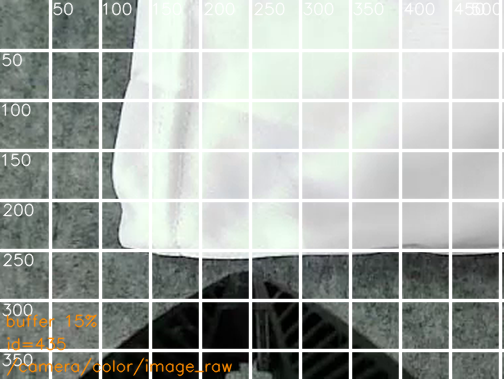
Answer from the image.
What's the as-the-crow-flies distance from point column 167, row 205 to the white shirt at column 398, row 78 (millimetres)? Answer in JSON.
{"result_mm": 76}
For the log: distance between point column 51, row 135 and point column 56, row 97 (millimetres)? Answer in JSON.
{"result_mm": 12}
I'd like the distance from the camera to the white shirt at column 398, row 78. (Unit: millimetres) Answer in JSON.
{"result_mm": 169}
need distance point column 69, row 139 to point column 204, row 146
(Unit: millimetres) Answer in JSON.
{"result_mm": 48}
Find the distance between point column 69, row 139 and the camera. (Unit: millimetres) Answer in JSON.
{"result_mm": 197}
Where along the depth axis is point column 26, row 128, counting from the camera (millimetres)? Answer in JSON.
{"result_mm": 197}
